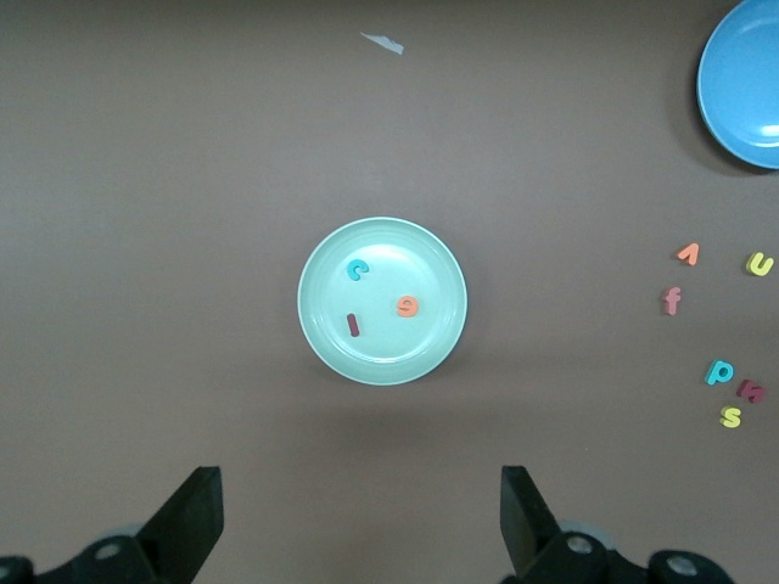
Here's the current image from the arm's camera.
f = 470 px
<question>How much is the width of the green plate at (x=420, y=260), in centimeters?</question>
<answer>~20 centimeters.</answer>
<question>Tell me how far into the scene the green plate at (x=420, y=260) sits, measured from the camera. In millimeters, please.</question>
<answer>~564 millimeters.</answer>
